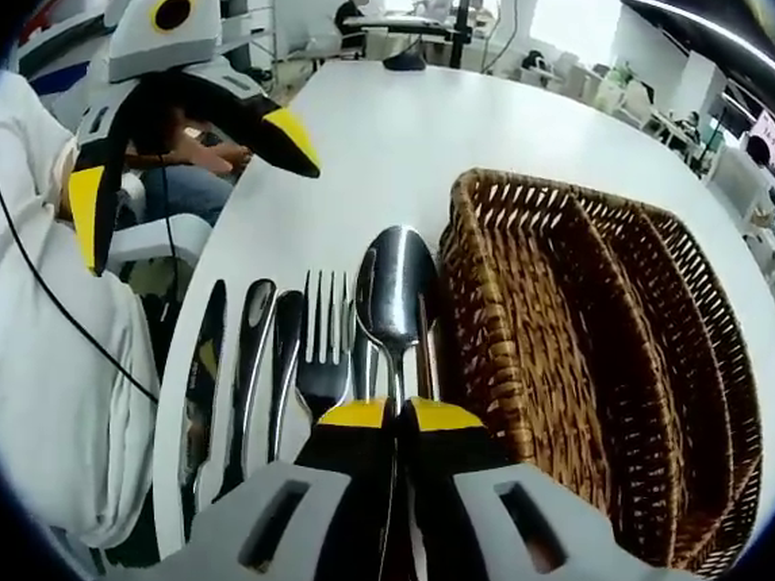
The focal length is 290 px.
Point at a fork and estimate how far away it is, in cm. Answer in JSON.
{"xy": [322, 376], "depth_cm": 12.6}
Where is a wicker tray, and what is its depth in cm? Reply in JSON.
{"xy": [555, 335], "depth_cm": 14.3}
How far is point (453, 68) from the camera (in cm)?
68.5
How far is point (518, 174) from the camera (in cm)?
15.3
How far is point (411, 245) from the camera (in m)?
0.168
